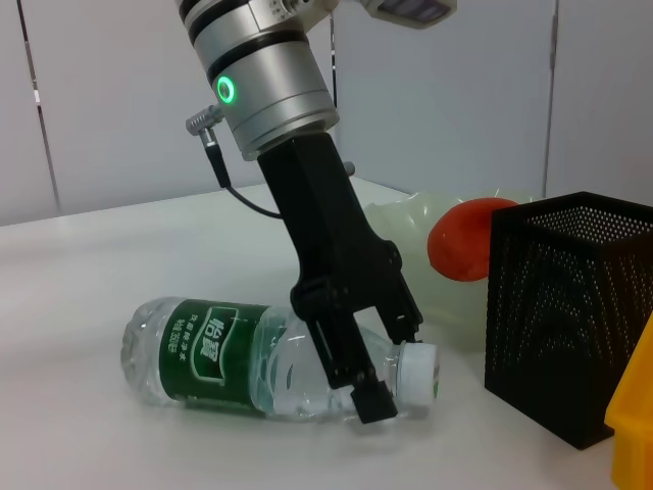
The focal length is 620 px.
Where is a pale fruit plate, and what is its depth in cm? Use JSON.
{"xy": [403, 219], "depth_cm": 56.8}
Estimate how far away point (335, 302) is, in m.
0.28
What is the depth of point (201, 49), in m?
0.29
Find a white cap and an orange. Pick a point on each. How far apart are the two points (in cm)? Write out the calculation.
White cap: pixel (418, 372), depth ≈ 31.6 cm
Orange: pixel (465, 240), depth ≈ 49.0 cm
Difference across the image ≈ 9.2 cm
Depth difference = 49.0 - 31.6 = 17.4 cm
Straight-line distance = √(difference across the image² + depth difference²) = √(9.2² + 17.4²) = 19.7 cm
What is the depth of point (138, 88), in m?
0.82
